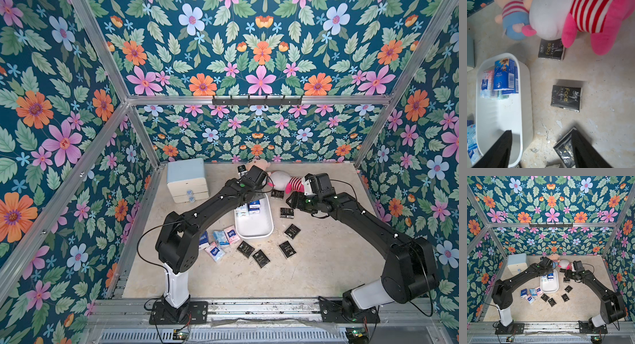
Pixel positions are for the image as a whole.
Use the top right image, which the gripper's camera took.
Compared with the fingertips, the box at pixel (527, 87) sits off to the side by 2.8 centimeters left.
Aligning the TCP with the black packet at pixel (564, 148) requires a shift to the right.
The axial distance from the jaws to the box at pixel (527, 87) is 14.6 centimeters.
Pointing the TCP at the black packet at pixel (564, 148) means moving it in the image down.
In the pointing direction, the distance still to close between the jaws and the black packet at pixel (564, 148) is 5.5 centimeters.
